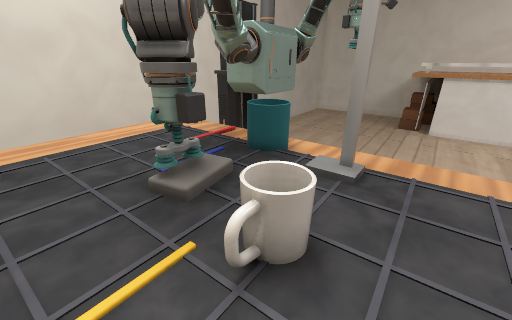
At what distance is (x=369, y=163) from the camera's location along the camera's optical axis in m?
0.461

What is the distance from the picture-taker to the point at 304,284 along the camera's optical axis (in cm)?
20.1

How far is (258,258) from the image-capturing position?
0.224 metres

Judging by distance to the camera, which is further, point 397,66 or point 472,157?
point 397,66

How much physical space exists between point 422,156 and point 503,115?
4.276 feet

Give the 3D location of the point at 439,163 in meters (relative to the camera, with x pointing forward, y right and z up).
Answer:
(2.507, 1.888, -0.036)

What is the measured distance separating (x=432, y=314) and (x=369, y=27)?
32.1 centimetres

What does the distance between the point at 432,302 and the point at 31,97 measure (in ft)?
7.251

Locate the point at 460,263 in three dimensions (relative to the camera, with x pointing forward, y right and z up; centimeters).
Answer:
(22.3, 18.7, -9.5)

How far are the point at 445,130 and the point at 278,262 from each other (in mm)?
4082

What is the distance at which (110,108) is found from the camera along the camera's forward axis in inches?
79.04

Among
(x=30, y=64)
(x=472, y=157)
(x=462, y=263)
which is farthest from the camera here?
(x=472, y=157)

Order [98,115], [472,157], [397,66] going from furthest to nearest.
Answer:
[397,66] > [472,157] > [98,115]

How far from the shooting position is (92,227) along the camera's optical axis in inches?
10.40

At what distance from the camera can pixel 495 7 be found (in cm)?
347.6

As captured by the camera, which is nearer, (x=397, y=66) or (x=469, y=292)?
(x=469, y=292)

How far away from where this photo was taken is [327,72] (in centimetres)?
513.2

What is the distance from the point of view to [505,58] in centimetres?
356.5

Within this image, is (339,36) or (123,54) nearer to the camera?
(123,54)

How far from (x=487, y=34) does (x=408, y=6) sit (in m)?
1.211

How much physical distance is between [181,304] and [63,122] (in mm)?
2118

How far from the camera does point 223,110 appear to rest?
1.184m

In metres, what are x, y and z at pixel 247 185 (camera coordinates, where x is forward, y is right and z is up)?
(0.205, -0.007, -0.021)
